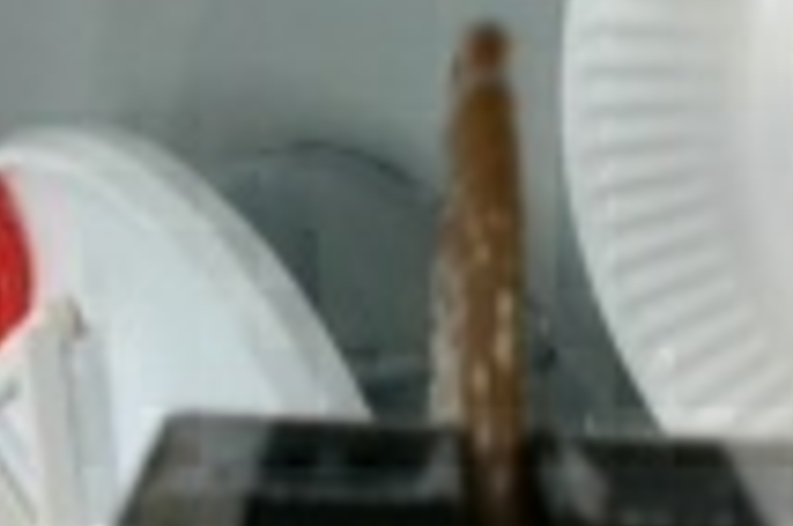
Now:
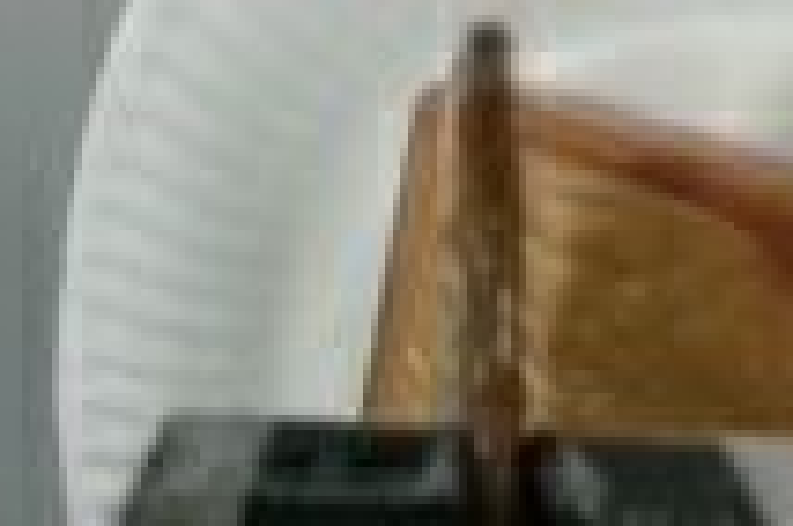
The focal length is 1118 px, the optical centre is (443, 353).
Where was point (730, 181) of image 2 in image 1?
out of view
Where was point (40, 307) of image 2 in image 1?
out of view
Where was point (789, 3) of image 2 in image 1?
out of view
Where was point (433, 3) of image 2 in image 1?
out of view
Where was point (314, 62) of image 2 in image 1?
out of view
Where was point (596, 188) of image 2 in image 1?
out of view
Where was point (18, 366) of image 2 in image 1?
out of view
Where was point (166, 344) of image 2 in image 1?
out of view
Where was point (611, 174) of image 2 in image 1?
out of view
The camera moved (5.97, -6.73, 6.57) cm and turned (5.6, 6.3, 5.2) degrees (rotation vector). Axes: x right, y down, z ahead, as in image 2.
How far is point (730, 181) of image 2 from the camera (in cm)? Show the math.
Same point in image 1: out of view, so can't triangulate
Depth by eye: about 11.9 cm
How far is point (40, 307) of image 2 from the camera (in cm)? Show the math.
Same point in image 1: out of view, so can't triangulate
Depth by eye: about 23.0 cm
